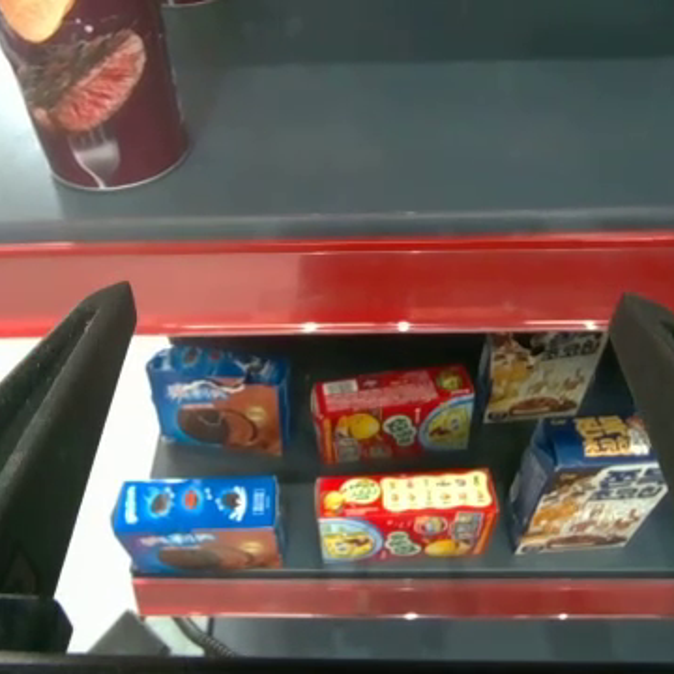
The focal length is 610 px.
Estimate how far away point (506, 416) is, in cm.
59.8
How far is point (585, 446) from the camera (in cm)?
44.7
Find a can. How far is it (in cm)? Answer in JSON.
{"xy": [85, 45], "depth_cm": 21.9}
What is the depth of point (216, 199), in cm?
25.0
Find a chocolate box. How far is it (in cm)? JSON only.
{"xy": [193, 525], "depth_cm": 47.2}
